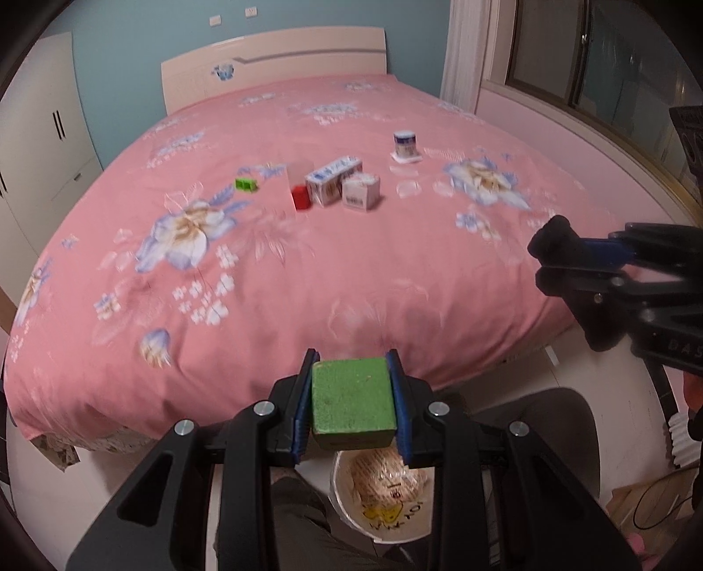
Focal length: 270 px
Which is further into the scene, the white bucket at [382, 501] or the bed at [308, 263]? The white bucket sits farther back.
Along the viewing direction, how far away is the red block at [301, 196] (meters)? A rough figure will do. About 0.41 m.
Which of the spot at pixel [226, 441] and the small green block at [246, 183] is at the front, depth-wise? The closer one is the spot at pixel [226, 441].
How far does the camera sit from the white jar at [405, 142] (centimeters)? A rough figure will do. Maybe 52 cm.
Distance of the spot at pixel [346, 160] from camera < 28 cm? Nope.
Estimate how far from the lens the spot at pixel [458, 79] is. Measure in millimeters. 1544 mm.
